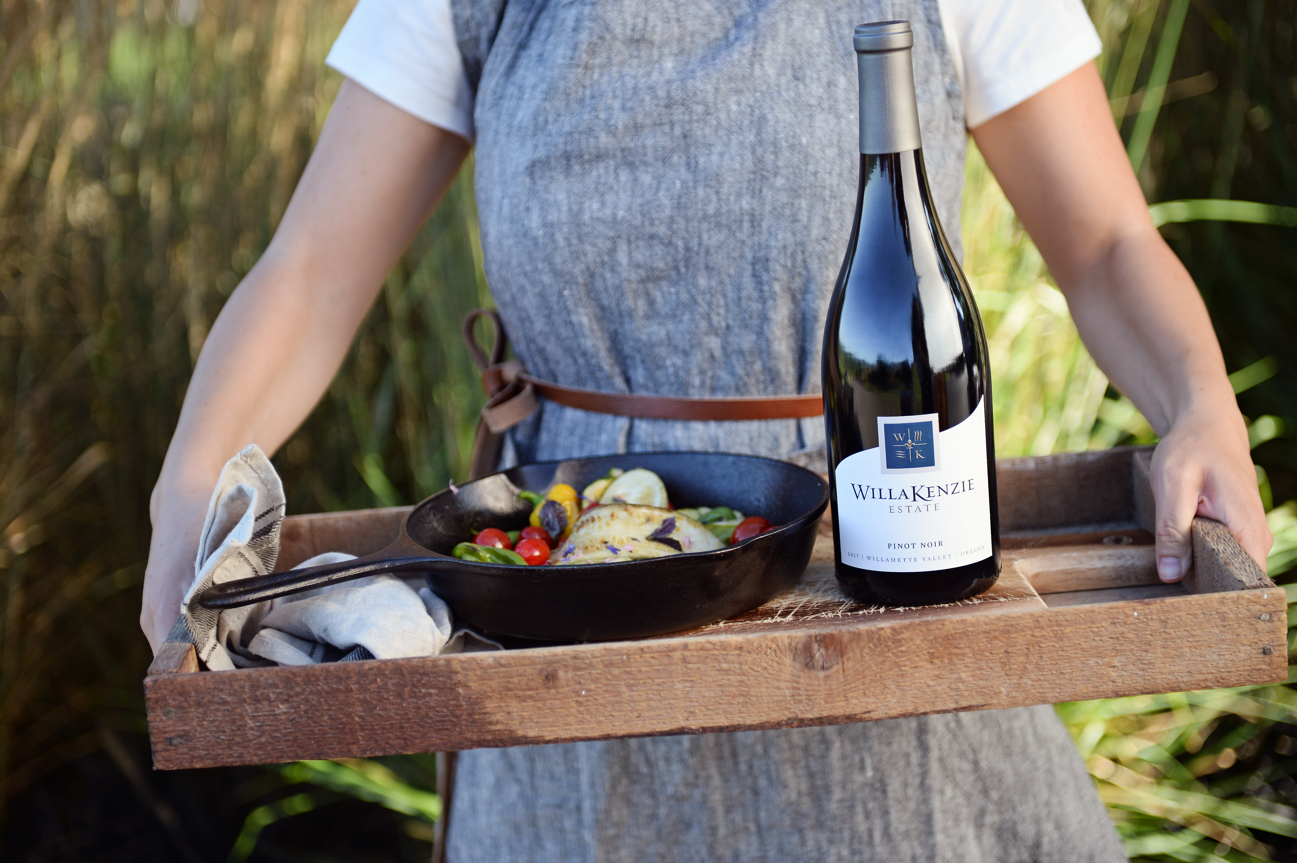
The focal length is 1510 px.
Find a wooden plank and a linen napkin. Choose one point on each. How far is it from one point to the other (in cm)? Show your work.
Wooden plank: at (713, 682), depth ≈ 72.4 cm
Linen napkin: at (312, 611), depth ≈ 78.4 cm
Difference across the image ≈ 20.8 cm
Depth difference = 78.4 − 72.4 = 6.0 cm
Distance = √(difference across the image² + depth difference²) = √(20.8² + 6.0²) = 21.6 cm
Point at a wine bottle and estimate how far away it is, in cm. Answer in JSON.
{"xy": [906, 373], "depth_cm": 78.8}
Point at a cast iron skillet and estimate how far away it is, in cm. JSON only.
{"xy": [593, 582], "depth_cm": 74.4}
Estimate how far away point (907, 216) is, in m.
0.803
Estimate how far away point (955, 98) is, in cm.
98.8
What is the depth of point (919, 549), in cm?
75.4
